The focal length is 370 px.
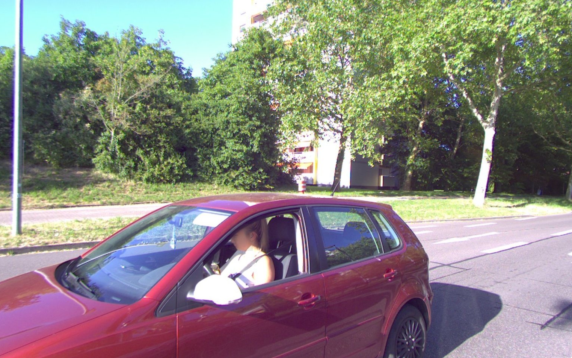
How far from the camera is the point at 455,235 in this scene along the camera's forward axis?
12.1 m

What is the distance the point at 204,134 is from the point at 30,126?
346 inches

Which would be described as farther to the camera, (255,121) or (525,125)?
(525,125)

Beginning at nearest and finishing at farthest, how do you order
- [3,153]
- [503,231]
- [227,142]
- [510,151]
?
[503,231] → [3,153] → [227,142] → [510,151]

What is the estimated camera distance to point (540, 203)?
27.6 meters

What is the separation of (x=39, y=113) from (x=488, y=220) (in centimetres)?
2263

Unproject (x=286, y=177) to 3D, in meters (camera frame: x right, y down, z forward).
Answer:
(-0.02, -0.12, 27.04)

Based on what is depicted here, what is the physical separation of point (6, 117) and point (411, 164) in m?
31.6

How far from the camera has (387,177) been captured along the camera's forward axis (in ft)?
166

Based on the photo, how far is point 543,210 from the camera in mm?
24131

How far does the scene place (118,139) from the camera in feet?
65.0

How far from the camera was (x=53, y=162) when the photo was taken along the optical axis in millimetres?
17752

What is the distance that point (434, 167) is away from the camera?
131ft

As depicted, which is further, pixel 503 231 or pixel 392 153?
pixel 392 153

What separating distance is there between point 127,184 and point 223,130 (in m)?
6.46

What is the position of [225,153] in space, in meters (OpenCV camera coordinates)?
(-3.50, -1.38, 21.47)

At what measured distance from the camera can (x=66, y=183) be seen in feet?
55.5

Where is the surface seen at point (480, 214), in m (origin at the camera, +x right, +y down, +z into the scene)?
(9.87, 1.73, 19.34)

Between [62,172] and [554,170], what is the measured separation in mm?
63045

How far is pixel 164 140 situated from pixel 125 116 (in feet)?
8.79

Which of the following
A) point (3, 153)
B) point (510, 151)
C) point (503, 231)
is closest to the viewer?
point (503, 231)

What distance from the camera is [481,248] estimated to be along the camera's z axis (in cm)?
990

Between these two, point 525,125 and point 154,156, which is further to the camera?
point 525,125
